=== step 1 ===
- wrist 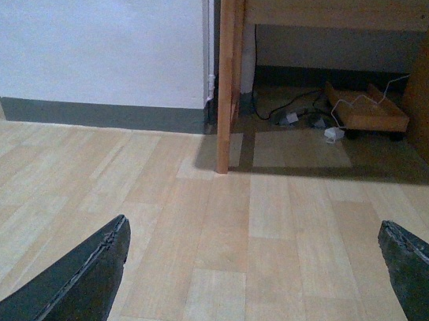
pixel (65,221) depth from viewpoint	84.1 cm
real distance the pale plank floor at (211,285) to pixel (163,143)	65.5 cm
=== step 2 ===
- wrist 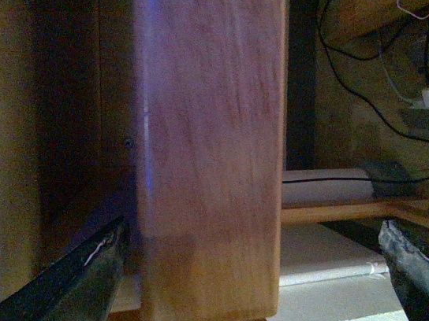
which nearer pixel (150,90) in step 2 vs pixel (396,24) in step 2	pixel (150,90) in step 2
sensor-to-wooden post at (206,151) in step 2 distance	8.7 cm
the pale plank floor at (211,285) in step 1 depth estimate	66.9 cm
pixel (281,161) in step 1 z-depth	112.3 cm
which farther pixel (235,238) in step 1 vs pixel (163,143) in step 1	pixel (163,143) in step 1
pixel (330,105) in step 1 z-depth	157.5 cm
